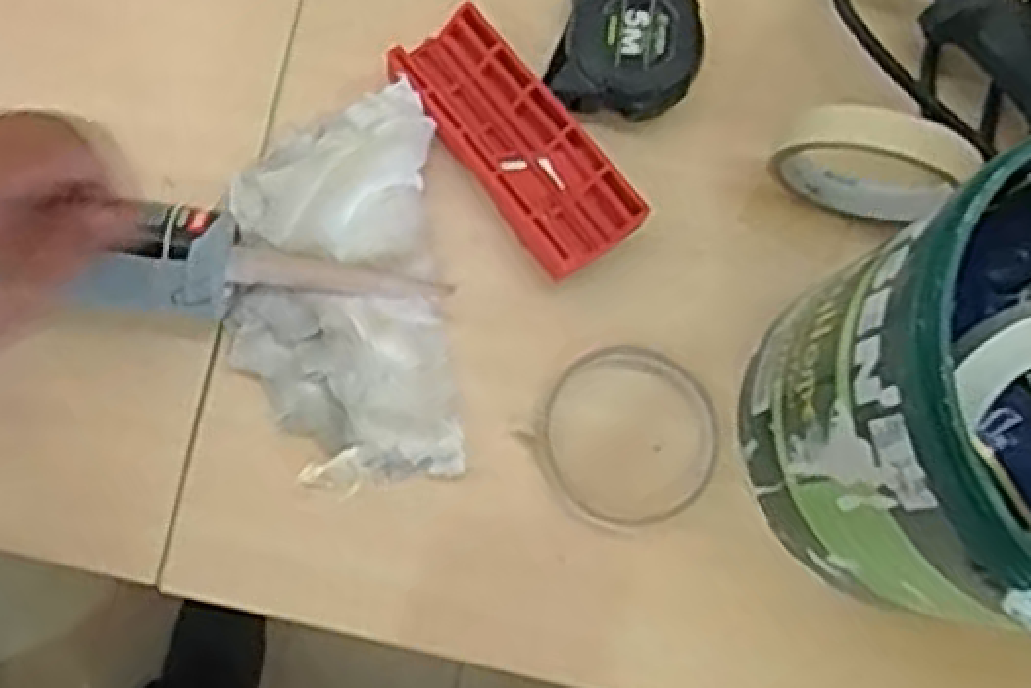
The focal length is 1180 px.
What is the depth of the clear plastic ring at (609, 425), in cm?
56.5
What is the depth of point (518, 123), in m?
0.56
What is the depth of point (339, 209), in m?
0.54
